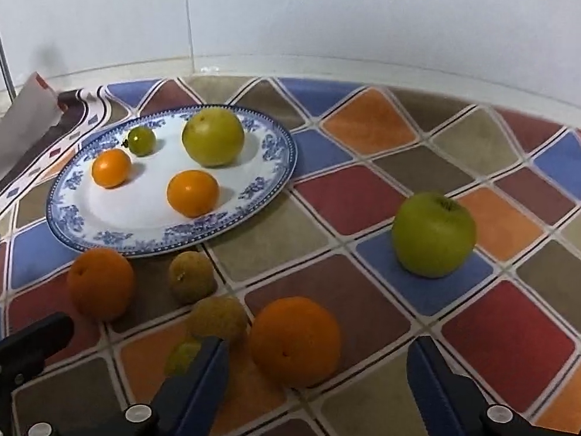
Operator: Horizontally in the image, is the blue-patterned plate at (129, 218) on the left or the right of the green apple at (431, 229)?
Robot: Left
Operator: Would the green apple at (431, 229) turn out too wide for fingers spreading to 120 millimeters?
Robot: No
